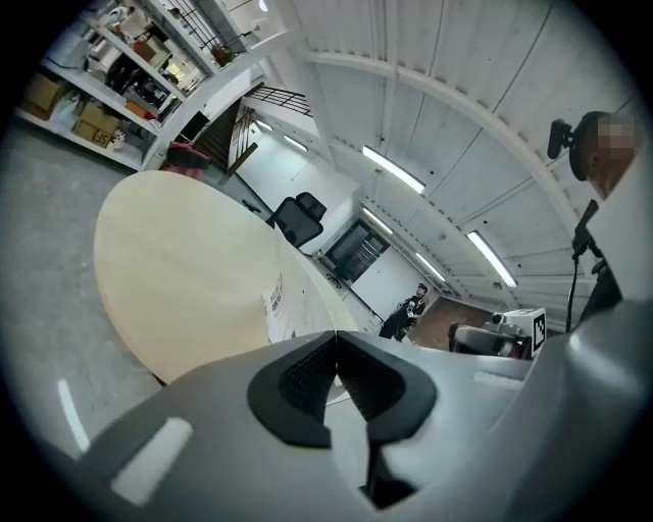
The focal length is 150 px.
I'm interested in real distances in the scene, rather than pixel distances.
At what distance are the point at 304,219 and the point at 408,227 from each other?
3.846m

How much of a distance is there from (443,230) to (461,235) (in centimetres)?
37.8

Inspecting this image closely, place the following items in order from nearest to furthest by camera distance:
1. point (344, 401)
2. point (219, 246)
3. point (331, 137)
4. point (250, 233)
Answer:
point (344, 401), point (219, 246), point (250, 233), point (331, 137)

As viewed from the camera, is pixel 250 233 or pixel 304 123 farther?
pixel 304 123

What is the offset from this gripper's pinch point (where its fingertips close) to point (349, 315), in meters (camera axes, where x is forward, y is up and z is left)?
(0.644, -0.238, -0.090)

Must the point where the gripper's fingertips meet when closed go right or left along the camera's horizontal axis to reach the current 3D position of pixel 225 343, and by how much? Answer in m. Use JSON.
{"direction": "left", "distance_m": 0.146}

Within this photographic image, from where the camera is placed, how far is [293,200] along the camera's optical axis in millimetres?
1485

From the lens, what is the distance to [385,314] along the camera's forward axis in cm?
481.6

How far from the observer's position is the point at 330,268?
5.210 meters

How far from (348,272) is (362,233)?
1.393 meters

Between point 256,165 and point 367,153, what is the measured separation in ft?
14.785

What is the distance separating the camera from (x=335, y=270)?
5.114m

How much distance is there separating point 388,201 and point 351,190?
43.73 inches

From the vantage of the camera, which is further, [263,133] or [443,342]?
[263,133]

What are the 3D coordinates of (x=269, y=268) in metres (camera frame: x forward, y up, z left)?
(0.477, -0.033, 0.195)

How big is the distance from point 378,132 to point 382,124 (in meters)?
0.196

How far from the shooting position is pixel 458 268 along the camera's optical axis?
3.511 metres

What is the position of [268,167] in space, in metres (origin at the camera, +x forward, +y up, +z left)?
(4.721, 3.191, 2.146)

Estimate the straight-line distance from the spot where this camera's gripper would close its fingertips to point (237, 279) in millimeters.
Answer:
276

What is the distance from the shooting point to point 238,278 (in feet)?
0.983

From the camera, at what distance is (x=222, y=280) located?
0.842 feet

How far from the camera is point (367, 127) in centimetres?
219.4

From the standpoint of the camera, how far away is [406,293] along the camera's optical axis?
477.2 centimetres

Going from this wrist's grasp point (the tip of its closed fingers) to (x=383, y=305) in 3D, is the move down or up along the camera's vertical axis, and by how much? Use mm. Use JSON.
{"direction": "down", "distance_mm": 1507}

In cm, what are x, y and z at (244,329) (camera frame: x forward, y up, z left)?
(21.1, -11.2, 13.5)

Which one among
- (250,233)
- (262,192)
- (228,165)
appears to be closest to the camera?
(250,233)

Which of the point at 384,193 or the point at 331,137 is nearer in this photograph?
the point at 331,137
